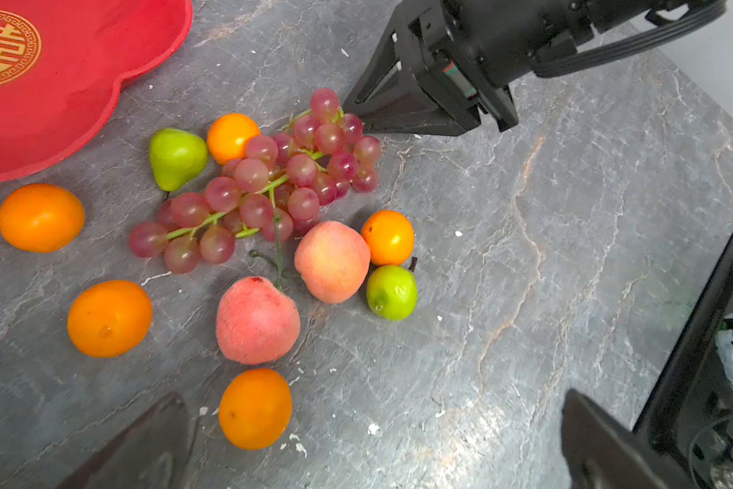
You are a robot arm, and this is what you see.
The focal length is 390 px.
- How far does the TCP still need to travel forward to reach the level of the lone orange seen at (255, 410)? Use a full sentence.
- In the gripper's forward direction, the gap from the tips to the lone orange seen at (255, 410) measures 5.3 cm.
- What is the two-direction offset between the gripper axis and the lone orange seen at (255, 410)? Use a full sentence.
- The sideways and vertical offset from the gripper's axis to the lone orange seen at (255, 410) is 5.3 cm to the left and 7.3 cm down.
